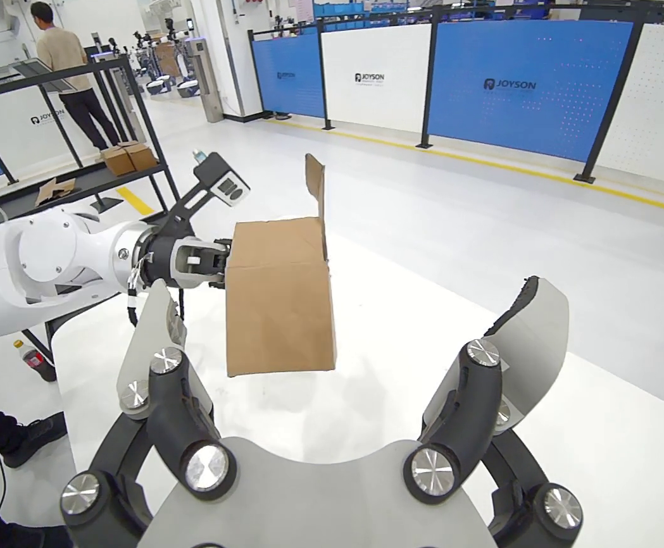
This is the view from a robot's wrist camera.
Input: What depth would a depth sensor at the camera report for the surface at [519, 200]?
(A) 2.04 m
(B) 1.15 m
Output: (A)
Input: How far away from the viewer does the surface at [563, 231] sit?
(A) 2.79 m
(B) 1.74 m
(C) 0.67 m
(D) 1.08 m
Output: (B)
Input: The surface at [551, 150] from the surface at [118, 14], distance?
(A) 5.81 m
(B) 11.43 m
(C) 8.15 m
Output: (A)
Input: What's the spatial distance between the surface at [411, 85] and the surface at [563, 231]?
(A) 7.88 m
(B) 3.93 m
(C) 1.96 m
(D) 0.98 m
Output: (C)
